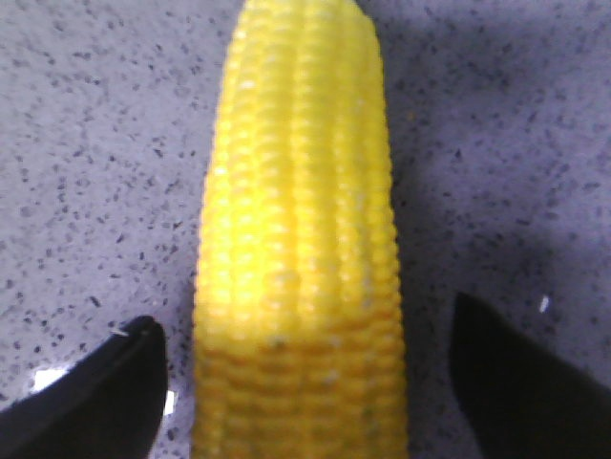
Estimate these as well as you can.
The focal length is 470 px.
the spot at (86,422) depth from viewpoint: 82 millimeters
the spot at (514,302) camera depth: 136 millimeters
d(the spot at (147,397), the spot at (591,302)): 122 millimeters
the spot at (377,126)–the spot at (182,405) distance: 96 millimeters
estimated depth of the spot at (182,405): 137 millimeters
distance from camera to the spot at (379,373): 96 millimeters
the spot at (147,397) camera range: 108 millimeters
the spot at (591,302) depth from viewpoint: 135 millimeters
